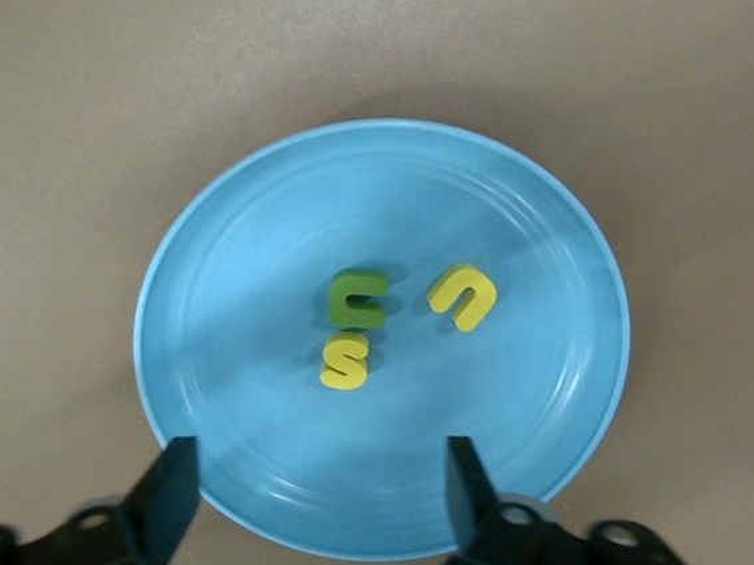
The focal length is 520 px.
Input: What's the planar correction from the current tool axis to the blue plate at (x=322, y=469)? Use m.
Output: Left 0.005 m, then down 0.040 m.
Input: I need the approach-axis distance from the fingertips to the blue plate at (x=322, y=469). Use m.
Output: 0.070 m.
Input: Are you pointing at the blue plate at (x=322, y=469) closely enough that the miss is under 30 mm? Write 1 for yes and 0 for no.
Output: 0
